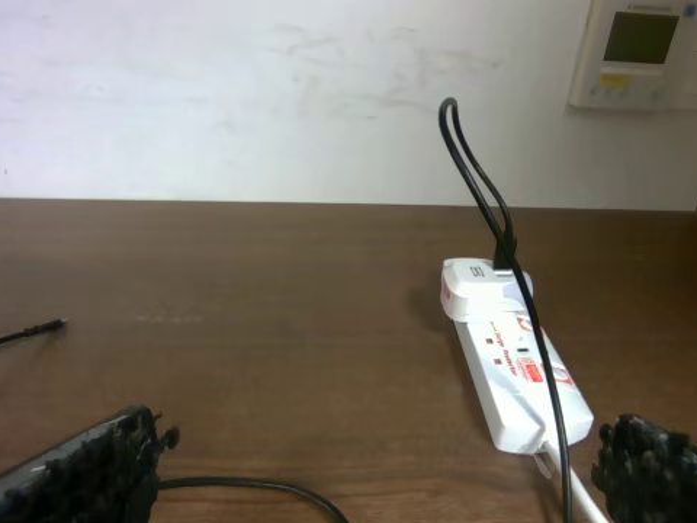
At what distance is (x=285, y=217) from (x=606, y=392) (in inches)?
15.63

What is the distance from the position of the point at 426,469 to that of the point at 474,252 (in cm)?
29.1

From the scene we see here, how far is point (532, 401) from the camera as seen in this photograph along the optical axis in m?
0.293

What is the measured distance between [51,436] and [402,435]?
0.707ft

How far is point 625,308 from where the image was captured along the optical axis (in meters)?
0.432

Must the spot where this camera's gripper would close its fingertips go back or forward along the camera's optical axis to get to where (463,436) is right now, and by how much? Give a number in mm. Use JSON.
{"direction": "forward", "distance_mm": 206}

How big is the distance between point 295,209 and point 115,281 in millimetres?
228

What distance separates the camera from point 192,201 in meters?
0.619

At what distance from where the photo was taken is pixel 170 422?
1.018 feet

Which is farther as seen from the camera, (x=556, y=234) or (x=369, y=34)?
(x=556, y=234)

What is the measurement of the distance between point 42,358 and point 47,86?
13.36 inches

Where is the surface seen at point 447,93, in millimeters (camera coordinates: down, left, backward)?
(-202, -120, -559)

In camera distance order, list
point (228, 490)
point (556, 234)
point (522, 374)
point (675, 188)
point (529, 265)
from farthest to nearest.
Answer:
1. point (675, 188)
2. point (556, 234)
3. point (529, 265)
4. point (522, 374)
5. point (228, 490)

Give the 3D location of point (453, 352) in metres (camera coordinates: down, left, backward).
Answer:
(0.073, -0.085, -0.372)

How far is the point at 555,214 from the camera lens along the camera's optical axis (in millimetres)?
625

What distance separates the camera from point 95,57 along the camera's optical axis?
530 millimetres

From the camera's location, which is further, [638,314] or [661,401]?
[638,314]

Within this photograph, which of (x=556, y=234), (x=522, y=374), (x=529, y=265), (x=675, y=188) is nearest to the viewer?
(x=522, y=374)

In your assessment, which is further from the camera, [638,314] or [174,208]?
[174,208]

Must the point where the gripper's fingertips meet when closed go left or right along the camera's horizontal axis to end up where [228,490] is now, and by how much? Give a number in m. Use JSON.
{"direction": "left", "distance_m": 0.074}

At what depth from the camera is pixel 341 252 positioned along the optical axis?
1.677ft

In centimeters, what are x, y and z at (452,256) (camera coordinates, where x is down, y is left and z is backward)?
(-0.6, -11.5, -51.1)

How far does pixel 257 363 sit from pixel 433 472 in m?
0.151

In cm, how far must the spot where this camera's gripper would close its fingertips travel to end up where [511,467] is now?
22.7

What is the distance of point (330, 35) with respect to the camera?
52.3cm

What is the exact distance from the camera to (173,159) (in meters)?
0.590

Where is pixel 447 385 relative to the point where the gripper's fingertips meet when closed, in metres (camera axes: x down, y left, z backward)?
(0.056, -0.066, -0.246)
